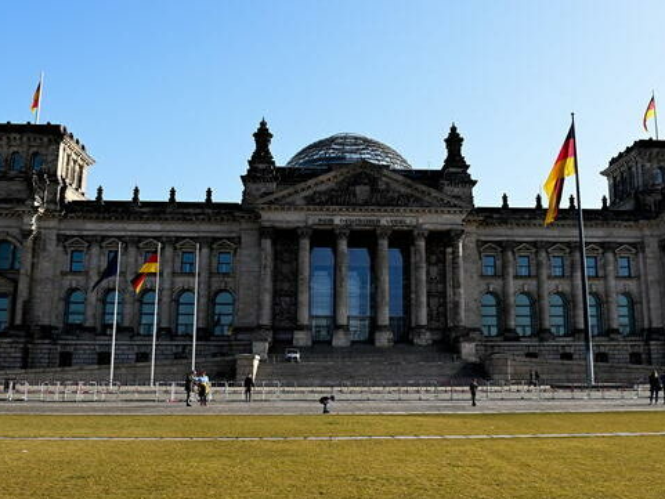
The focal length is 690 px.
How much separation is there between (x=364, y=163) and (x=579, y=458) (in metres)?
56.9

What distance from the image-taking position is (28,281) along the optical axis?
230ft

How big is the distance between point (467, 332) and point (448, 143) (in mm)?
21271

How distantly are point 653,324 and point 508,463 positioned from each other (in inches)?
2626

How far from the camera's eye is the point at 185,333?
7117 centimetres

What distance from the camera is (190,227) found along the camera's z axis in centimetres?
7312

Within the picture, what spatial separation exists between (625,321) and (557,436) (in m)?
60.8

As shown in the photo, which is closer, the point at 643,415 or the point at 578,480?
the point at 578,480

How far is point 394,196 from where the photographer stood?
69.3 m

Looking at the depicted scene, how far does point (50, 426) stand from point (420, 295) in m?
48.6

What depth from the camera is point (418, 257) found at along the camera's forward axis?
6804cm

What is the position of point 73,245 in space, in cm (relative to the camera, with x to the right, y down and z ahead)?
(-2682, -43, 7250)

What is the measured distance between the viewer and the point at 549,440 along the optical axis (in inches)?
702

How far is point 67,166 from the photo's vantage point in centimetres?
7697

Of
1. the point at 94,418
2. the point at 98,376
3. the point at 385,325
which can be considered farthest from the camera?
the point at 385,325

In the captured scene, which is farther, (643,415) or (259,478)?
(643,415)

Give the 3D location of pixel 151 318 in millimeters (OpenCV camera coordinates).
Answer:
(-18668, 7142, 71744)

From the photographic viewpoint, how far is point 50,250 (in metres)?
71.6

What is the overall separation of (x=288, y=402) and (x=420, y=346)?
31.4m

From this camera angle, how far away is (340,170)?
229 feet

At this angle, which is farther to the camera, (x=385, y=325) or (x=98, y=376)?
(x=385, y=325)

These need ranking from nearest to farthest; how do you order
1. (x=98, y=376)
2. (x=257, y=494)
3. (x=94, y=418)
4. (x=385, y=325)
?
(x=257, y=494)
(x=94, y=418)
(x=98, y=376)
(x=385, y=325)

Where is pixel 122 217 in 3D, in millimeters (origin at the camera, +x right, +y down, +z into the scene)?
(-21893, -3317, 72627)
